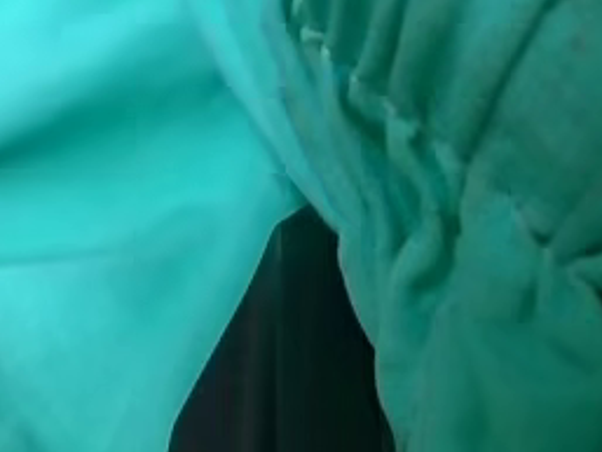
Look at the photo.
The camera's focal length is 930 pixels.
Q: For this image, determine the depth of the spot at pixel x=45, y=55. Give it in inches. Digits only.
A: 4.0
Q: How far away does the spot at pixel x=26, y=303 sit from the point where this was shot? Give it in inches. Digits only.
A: 4.0
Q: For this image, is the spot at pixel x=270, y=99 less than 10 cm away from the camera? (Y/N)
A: Y
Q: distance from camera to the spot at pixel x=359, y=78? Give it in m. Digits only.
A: 0.068
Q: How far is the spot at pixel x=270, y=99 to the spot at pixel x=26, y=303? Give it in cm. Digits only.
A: 3.8
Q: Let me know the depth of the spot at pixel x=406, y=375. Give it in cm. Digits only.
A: 6.9
